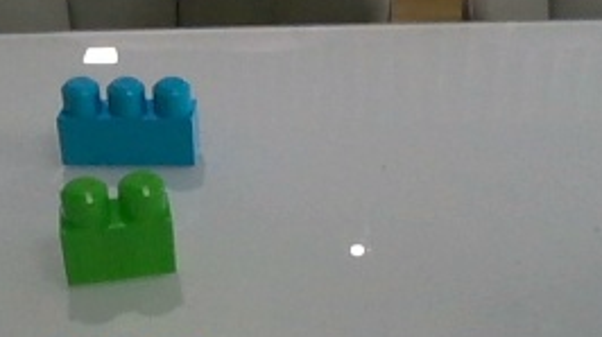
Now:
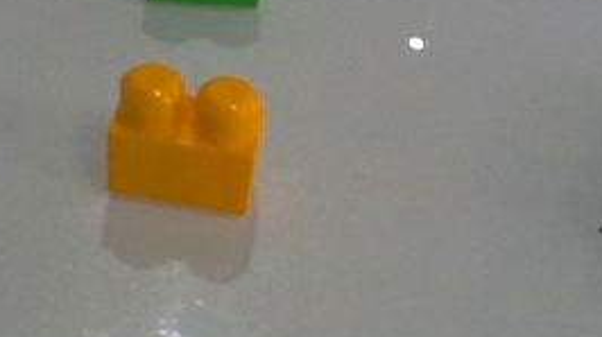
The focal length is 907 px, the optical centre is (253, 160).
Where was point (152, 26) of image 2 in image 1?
[78, 310]
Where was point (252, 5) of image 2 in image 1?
[170, 270]
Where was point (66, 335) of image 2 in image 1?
out of view
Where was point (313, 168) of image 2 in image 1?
out of view
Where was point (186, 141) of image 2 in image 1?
out of view
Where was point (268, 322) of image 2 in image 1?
out of view
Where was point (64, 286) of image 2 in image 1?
out of view
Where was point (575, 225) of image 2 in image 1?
out of view
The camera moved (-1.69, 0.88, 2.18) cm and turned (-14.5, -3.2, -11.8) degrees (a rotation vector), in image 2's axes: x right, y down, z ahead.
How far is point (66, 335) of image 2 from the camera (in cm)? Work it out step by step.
In image 1: out of view, so can't triangulate
Depth ≈ 35.0 cm
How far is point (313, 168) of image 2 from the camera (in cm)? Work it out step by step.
In image 1: out of view, so can't triangulate
Depth ≈ 42.8 cm
